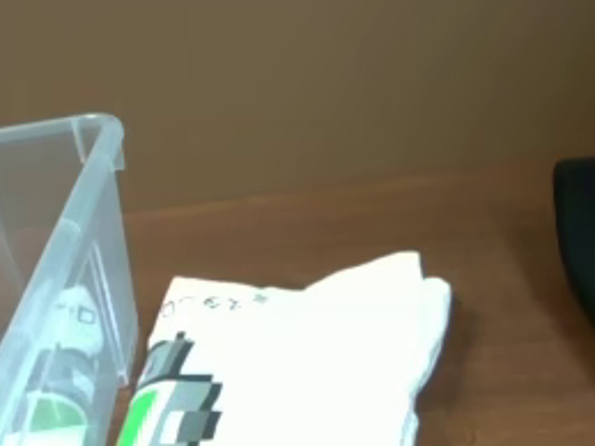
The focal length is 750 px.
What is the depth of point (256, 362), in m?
0.374
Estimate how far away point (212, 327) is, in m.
0.411
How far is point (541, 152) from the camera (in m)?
0.604
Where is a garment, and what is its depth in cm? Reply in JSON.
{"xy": [269, 421], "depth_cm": 33.2}
